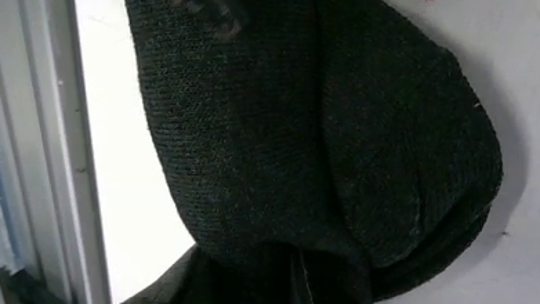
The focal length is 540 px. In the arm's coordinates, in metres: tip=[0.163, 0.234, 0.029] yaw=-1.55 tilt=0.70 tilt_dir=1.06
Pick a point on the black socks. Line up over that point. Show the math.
Black socks: at (318, 118)
Spot straight below the gripper: (297, 216)
Gap right in the image ≈ 0.019 m
Gap up in the image ≈ 0.044 m
Image right, in the arm's axes = (cos(yaw), sin(yaw)) = (cos(-1.55), sin(-1.55)) = (0.021, -1.000)
Image up, in the arm's axes = (-sin(yaw), cos(yaw)) = (1.000, 0.021)
Move = gap right × image right + gap up × image up = 0.019 × (0.021, -1.000) + 0.044 × (1.000, 0.021) = (0.044, -0.018) m
New position = tip + move = (0.163, 0.234) + (0.044, -0.018) = (0.207, 0.216) m
Distance to move = √(0.044² + (-0.018)²) = 0.048 m
Lined up already (within 0.02 m)? 0.048 ≥ 0.02, so no
